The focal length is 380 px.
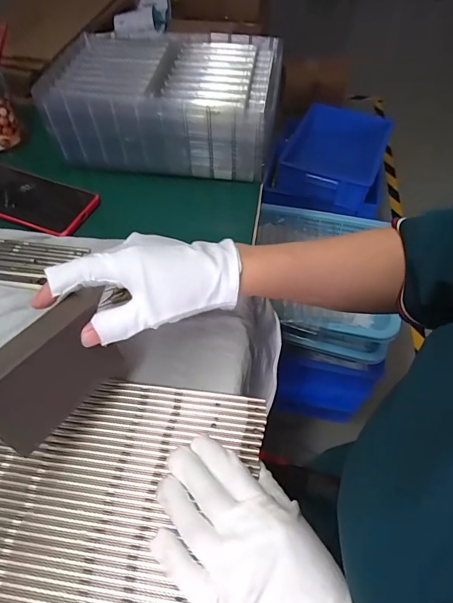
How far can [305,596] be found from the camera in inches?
9.22

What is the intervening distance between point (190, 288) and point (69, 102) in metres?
0.308

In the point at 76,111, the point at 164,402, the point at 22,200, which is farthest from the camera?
the point at 22,200

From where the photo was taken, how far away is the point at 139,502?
28.8 centimetres

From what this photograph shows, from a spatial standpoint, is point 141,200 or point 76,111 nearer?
point 76,111

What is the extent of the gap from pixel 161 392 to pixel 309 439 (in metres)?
0.863

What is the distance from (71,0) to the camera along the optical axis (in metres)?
1.027

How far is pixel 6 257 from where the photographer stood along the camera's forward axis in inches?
16.26

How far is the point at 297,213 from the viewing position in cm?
85.3

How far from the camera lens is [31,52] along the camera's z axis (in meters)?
1.168

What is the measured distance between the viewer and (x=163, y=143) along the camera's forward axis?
1.503 feet

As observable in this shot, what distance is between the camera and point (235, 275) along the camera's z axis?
0.289 meters

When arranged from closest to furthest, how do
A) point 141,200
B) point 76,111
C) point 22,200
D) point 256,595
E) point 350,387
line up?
point 256,595 → point 76,111 → point 141,200 → point 22,200 → point 350,387

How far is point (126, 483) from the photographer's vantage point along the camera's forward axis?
0.971 ft

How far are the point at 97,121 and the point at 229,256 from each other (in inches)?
11.03

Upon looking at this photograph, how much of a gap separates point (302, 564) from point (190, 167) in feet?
1.390

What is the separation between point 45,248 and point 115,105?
179mm

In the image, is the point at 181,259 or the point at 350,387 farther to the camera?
the point at 350,387

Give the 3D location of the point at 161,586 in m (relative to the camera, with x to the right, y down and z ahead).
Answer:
(-0.044, 0.192, 0.258)

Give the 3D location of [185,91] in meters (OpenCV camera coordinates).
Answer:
(-0.047, -0.240, 0.437)

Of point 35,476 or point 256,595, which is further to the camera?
point 35,476

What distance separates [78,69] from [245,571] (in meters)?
0.544

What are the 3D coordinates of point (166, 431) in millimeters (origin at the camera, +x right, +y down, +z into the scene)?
(-50, 107, 315)
